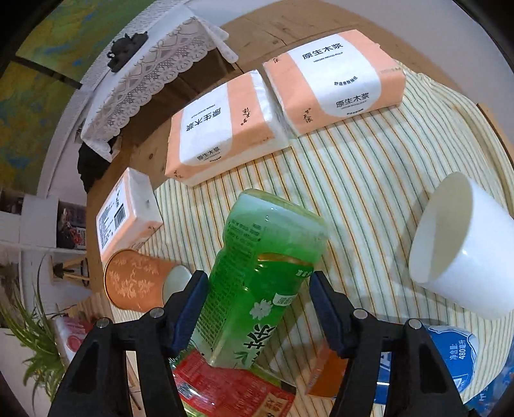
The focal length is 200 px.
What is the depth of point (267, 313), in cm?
10.2
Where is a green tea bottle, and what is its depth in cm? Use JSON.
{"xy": [273, 241], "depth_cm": 10.0}
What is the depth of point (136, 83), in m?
0.506
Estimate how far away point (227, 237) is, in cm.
11.0
